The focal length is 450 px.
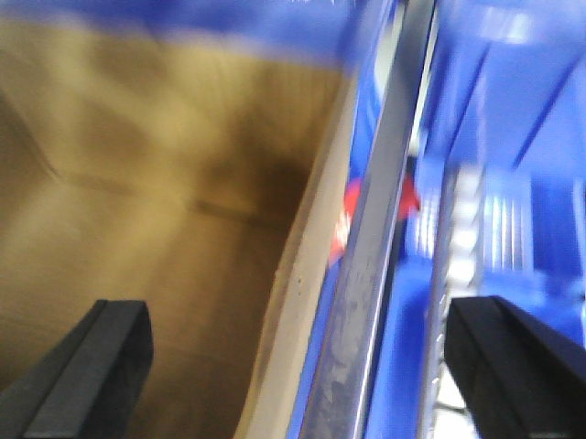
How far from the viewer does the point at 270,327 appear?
0.197 m

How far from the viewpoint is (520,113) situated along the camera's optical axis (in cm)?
40.5

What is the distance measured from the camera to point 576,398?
7.3 cm

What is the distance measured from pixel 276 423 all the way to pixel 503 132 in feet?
1.112

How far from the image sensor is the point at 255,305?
0.402 m

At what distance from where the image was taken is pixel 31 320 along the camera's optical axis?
39.2cm

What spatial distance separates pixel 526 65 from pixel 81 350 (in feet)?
1.235

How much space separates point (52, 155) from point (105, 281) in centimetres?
14.1

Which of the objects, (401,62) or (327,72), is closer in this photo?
(327,72)

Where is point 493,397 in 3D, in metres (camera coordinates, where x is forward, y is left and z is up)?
(0.087, -0.038, -0.037)

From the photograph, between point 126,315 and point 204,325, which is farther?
point 204,325

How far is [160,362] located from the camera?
36.8cm

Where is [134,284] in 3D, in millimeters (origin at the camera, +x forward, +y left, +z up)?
(414, 142, -73)

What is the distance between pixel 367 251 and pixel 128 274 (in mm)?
219

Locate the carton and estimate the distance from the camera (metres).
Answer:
[166, 238], 0.443 metres

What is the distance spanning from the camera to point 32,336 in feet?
1.258

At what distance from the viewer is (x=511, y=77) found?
1.222 ft

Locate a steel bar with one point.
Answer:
[375,275]

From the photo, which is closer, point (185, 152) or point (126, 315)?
point (126, 315)
